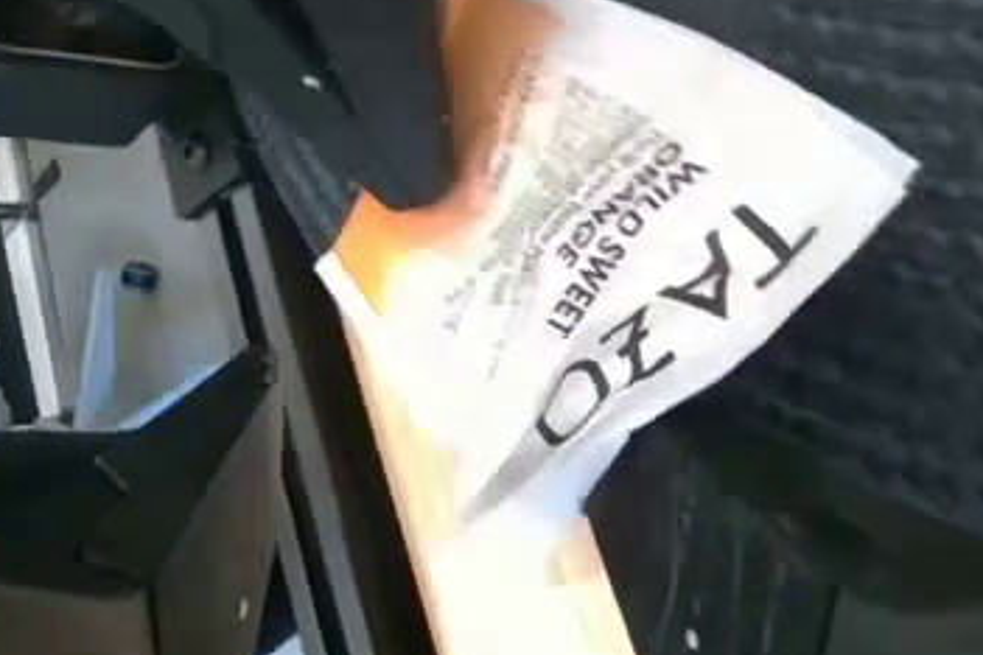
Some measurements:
Work out how much the end effector should move sideways and vertically to point at the white TAZO packet.
[A] right by 27 millimetres / down by 22 millimetres [B] left by 27 millimetres / up by 22 millimetres [C] right by 27 millimetres / up by 22 millimetres [D] left by 27 millimetres / down by 22 millimetres

C

What is the remaining forward travel for the fingers to reach the white TAZO packet?

9 millimetres

